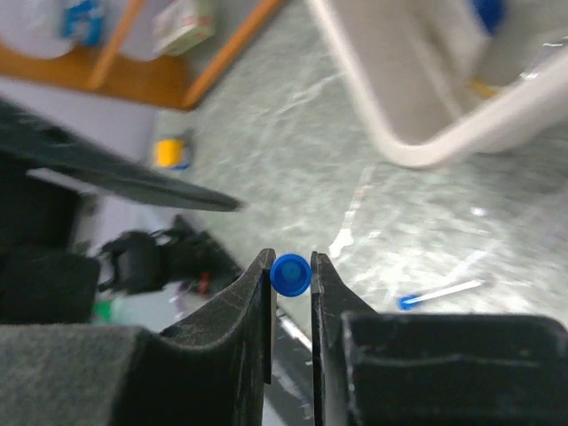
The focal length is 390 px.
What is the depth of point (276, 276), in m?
0.120
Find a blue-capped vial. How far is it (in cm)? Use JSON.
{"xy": [290, 272], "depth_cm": 12.1}
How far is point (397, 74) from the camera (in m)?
0.252
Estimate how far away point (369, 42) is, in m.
0.248
